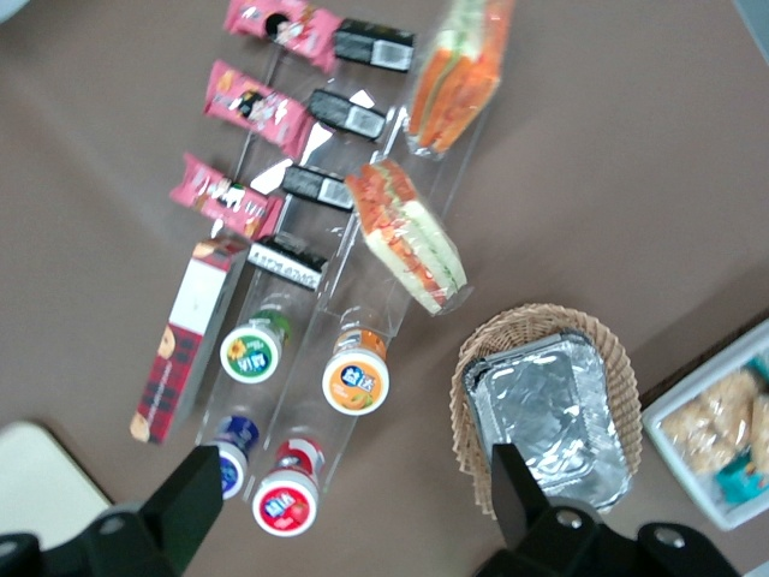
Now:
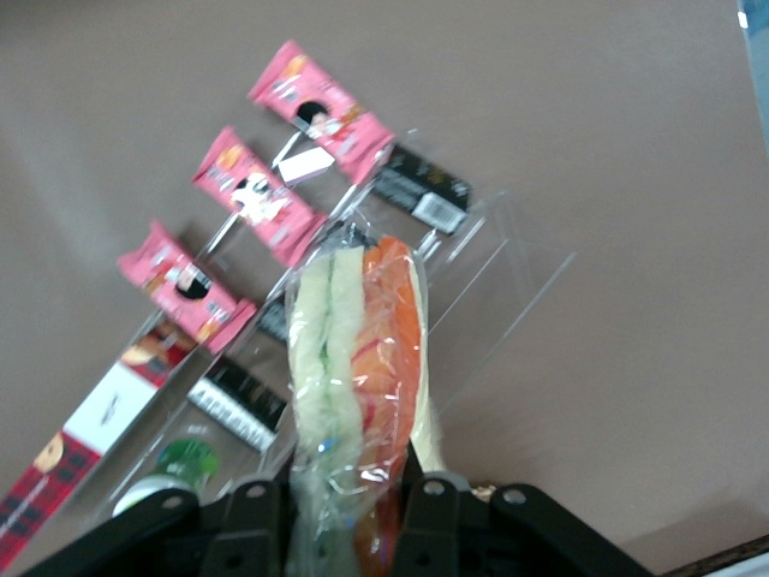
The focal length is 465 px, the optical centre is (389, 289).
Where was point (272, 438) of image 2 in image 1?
[319, 276]
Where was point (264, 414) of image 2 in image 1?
[309, 262]
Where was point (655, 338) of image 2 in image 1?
[636, 134]
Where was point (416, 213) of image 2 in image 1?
[373, 62]
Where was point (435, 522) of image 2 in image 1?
on the gripper
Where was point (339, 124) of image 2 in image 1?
[300, 25]
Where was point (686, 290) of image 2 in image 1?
[652, 81]
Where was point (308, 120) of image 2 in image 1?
[274, 31]
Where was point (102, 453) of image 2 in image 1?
[203, 334]
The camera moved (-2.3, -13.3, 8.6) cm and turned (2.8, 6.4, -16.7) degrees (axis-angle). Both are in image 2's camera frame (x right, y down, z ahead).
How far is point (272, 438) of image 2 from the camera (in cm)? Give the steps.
Match in image 1: (319, 276)
Lens distortion: small
Without the rotation = (319, 276) rotated by (-2.8, -6.4, 16.7) degrees = (269, 271)
Disparity in y = 271 - 438 = -167 px
Pixels from centre = 271 - 289 = -18 px
Depth = (focal length * move down - pixels from centre * move ahead) / disparity = (465 * (-13.3) - (-18) * 8.6) / (-167) = (-6184.5 - (-154.8)) / (-167) = -6029.7 / (-167) = 36.1 cm
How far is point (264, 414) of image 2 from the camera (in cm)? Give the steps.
Match in image 1: (309, 262)
Lens distortion: small
Without the rotation = (309, 262) rotated by (-2.8, -6.4, 16.7) degrees = (263, 254)
Disparity in y = 254 - 414 = -160 px
Pixels from centre = 254 - 289 = -35 px
Depth = (focal length * move down - pixels from centre * move ahead) / disparity = (465 * (-13.3) - (-35) * 8.6) / (-160) = (-6184.5 - (-301)) / (-160) = -5883.5 / (-160) = 36.8 cm
